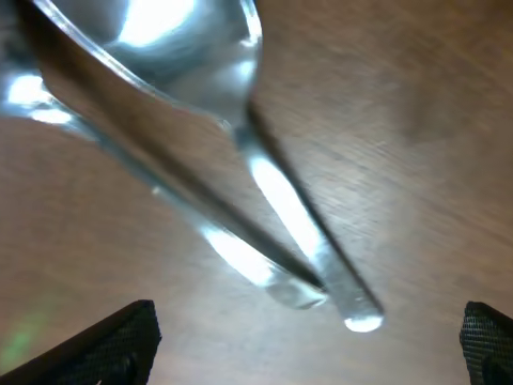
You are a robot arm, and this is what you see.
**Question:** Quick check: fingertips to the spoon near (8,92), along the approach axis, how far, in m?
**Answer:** Approx. 0.028 metres.

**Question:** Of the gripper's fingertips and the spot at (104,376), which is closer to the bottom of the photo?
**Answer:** The spot at (104,376).

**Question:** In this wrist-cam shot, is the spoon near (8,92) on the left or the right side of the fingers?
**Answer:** Left.

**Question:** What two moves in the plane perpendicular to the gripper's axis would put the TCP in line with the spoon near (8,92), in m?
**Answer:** Left by 0.084 metres / up by 0.056 metres.

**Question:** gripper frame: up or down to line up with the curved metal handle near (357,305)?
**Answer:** Down.

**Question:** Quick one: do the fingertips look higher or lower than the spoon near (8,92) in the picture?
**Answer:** Lower.

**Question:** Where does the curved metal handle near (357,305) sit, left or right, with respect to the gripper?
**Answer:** Right.

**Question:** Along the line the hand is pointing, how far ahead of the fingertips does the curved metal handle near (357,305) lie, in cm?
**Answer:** Approx. 5.4 centimetres.

